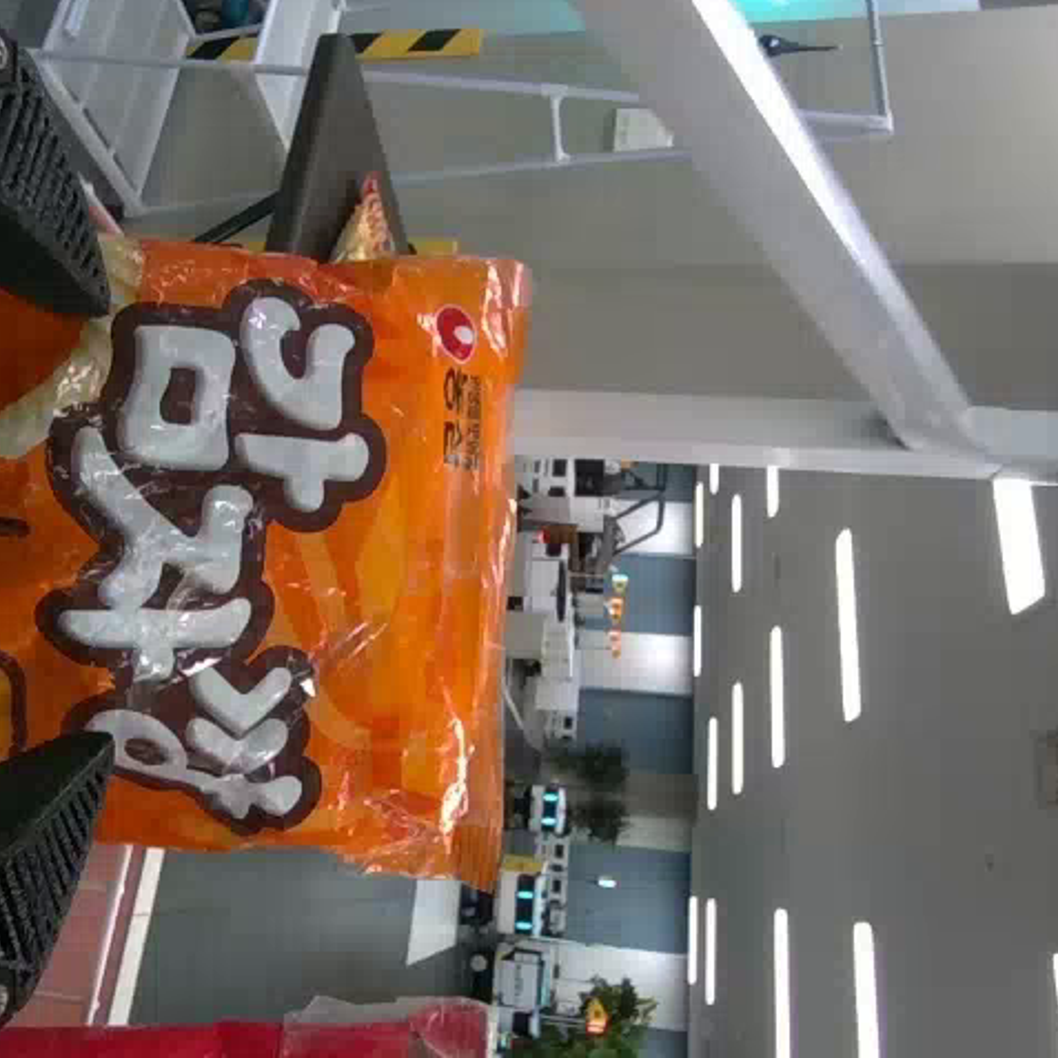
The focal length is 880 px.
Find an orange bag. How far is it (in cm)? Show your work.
Pixel: (424, 504)
Endpoints: (112, 843), (131, 236)
Size in the image = sqrt((131 - 112)^2 + (843 - 236)^2) = 607 px
Physical size: about 14.0 cm
Distance from the camera = focal length * physical size / size in the image = 880 * 14.0 / 607 = 20.3 cm
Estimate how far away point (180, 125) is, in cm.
207.6
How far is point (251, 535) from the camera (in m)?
0.187
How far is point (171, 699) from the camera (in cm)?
18.6
